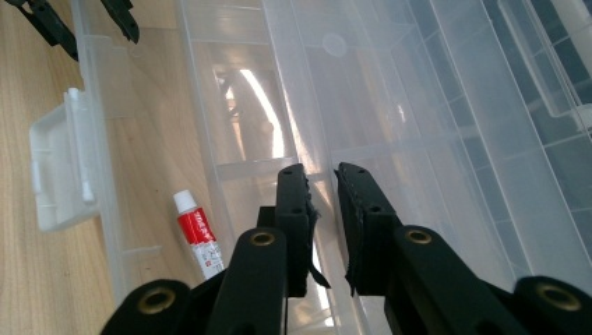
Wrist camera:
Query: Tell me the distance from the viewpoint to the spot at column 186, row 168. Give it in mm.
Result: 266
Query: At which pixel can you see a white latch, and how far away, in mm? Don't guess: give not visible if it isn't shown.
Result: column 59, row 170, 179 millimetres
